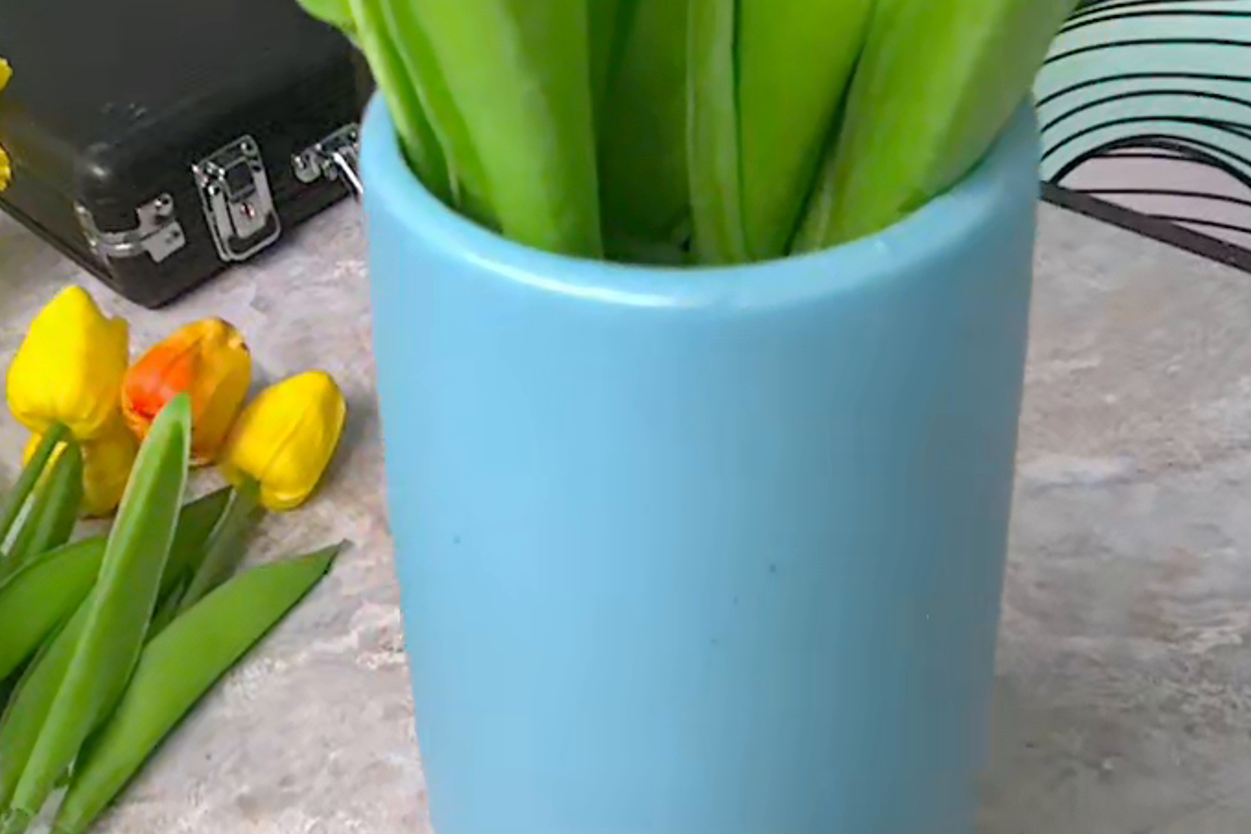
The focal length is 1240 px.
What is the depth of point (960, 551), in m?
0.144
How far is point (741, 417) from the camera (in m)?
0.123
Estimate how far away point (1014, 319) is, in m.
0.130
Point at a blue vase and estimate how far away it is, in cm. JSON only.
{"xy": [699, 661], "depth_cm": 14.4}
